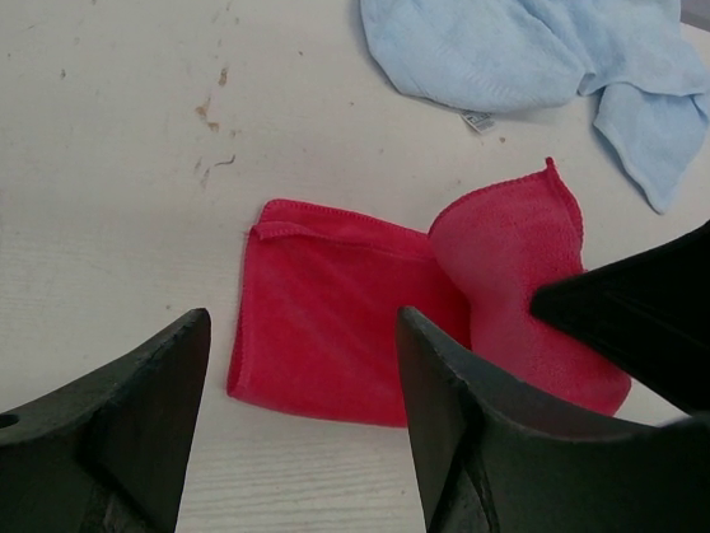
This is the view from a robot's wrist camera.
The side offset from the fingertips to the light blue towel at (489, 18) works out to 16 centimeters right.
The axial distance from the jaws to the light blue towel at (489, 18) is 39 centimeters.
